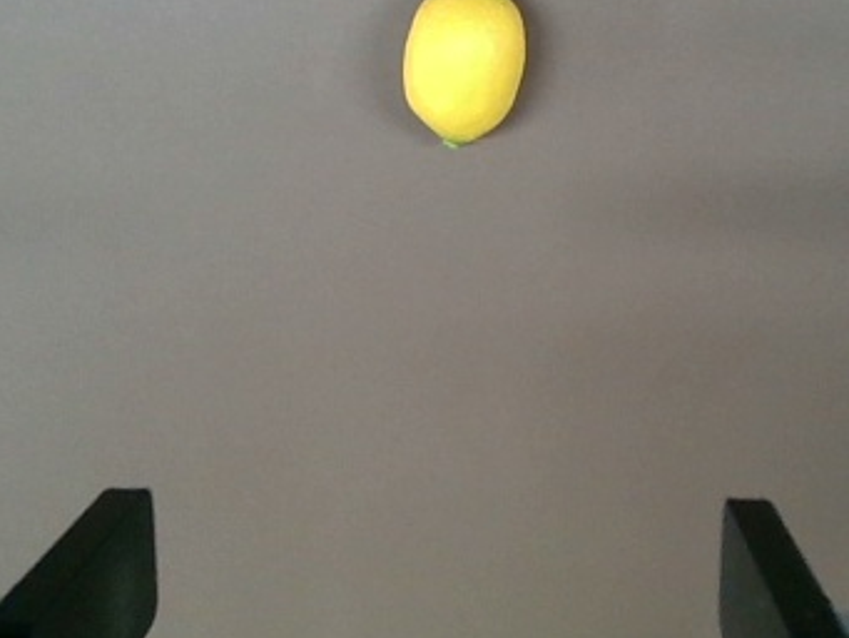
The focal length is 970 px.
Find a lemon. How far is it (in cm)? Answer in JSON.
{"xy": [461, 61], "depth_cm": 48.6}
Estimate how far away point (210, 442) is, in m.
0.606
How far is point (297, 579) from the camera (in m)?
0.629
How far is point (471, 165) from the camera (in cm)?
55.8
